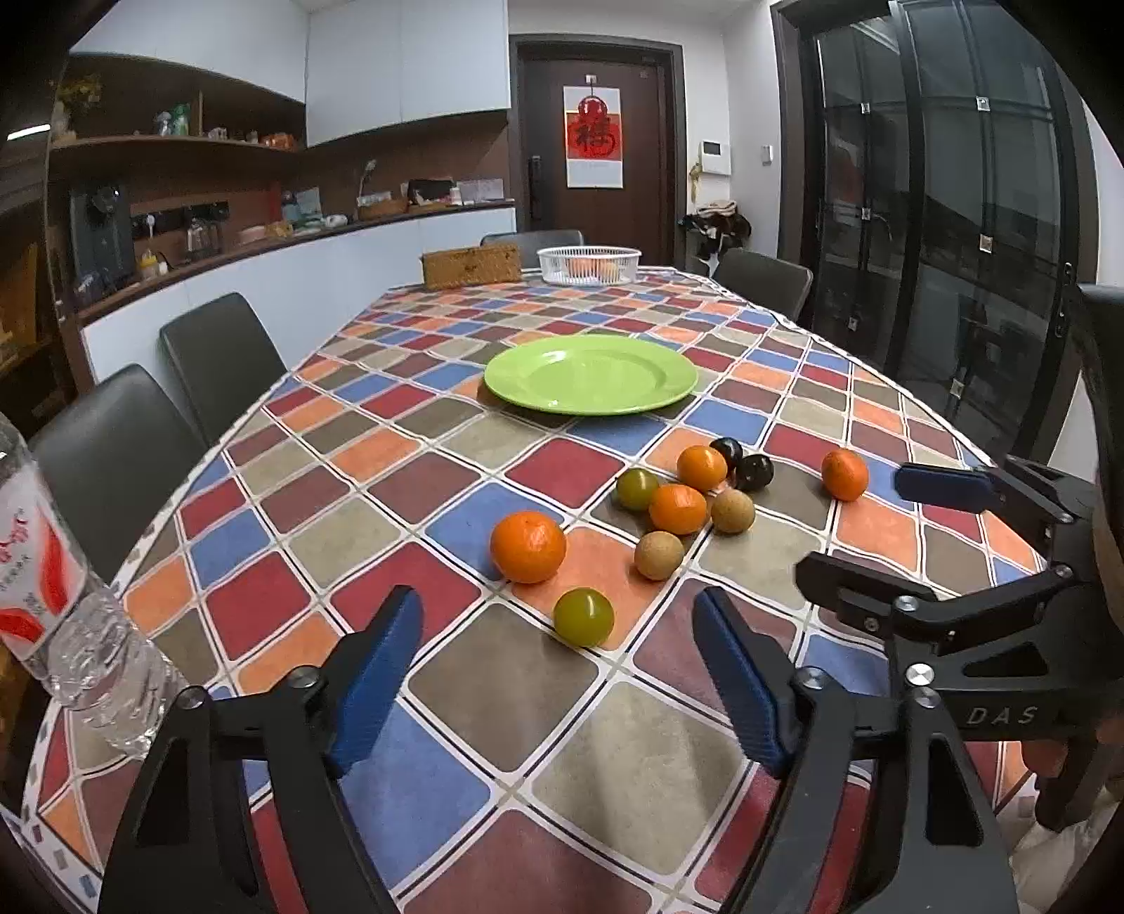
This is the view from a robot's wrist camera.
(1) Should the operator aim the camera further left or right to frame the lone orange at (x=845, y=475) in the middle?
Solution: right
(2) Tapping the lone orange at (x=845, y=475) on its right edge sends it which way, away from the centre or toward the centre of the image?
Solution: toward the centre
